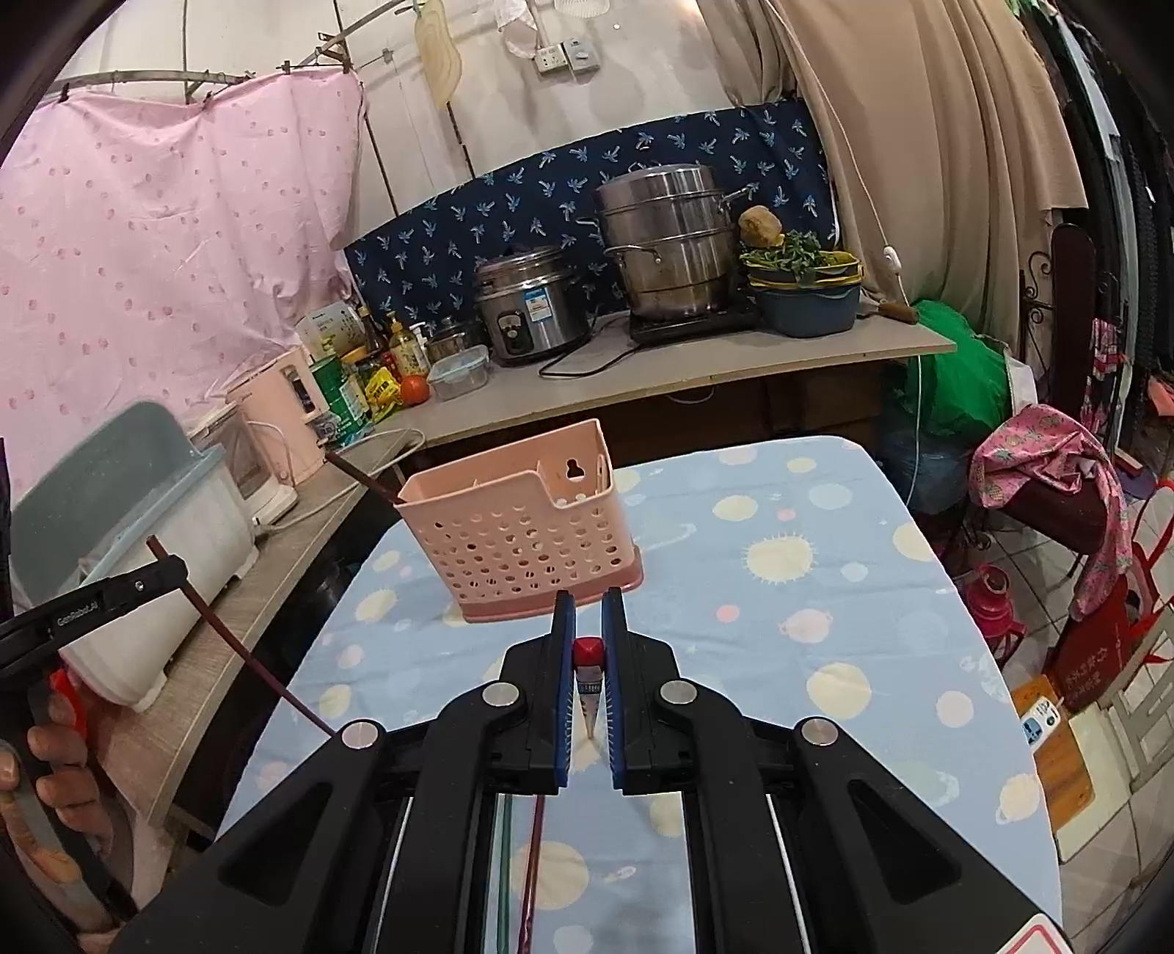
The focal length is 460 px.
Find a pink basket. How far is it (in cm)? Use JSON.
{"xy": [523, 521], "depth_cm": 37.2}
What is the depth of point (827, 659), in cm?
28.5
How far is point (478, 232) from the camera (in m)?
1.132
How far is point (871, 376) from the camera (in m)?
0.782
